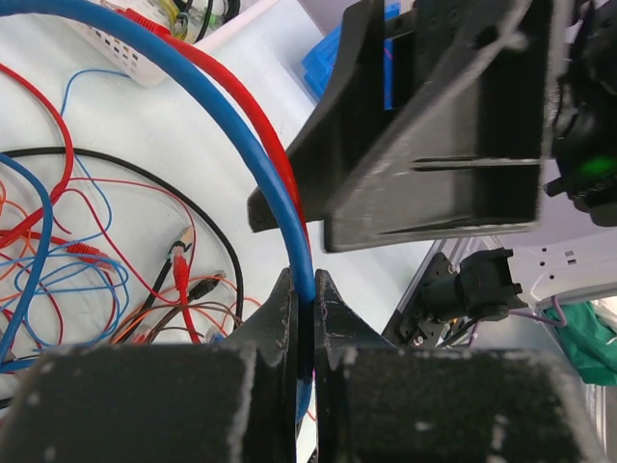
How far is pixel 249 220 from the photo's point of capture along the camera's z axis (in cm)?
15.0

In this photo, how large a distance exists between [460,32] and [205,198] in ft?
1.113

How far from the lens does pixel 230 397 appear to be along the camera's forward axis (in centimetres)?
3.2

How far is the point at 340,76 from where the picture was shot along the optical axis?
6.77 inches

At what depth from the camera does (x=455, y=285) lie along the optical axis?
0.531 metres

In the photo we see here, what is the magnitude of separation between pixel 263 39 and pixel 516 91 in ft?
1.762

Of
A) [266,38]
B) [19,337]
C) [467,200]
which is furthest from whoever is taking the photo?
[266,38]

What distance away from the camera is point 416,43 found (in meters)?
0.169

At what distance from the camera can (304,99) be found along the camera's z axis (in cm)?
58.9

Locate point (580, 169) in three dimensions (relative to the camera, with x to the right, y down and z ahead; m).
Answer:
(0.162, -0.039, 0.224)

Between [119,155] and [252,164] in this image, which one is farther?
[119,155]

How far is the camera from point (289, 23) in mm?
641

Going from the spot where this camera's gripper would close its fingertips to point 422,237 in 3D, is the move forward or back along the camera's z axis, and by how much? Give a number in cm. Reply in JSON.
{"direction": "back", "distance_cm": 2.6}

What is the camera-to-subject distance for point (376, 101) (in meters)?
0.176

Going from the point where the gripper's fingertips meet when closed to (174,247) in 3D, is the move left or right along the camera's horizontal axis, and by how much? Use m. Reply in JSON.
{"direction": "left", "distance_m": 0.132}

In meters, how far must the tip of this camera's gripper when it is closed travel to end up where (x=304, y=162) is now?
0.049

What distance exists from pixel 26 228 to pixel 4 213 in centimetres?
2.5

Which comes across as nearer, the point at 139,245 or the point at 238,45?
the point at 139,245

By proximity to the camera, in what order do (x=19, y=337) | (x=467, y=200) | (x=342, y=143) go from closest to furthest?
1. (x=467, y=200)
2. (x=342, y=143)
3. (x=19, y=337)

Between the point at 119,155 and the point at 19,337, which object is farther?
the point at 119,155

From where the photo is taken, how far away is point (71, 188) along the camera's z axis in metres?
0.340

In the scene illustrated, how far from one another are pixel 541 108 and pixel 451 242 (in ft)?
1.975

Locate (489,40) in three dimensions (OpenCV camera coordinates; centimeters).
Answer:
(5.8, -6.3, 12.1)

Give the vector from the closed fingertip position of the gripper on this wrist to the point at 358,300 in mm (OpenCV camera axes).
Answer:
(64, 71, 358)

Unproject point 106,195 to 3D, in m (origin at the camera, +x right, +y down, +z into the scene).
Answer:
(-0.196, -0.037, 0.356)

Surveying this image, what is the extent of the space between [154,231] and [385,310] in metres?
0.323

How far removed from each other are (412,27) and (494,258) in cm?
38.3
